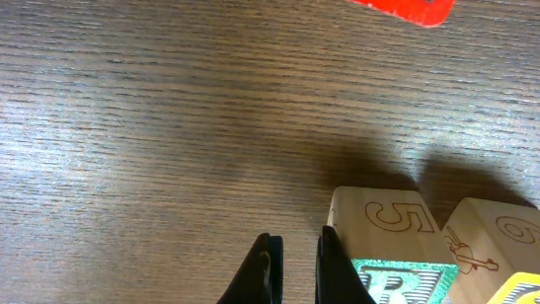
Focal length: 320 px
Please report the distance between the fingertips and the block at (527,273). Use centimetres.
Right now, the block at (527,273) is 6.7 cm from the gripper tips.
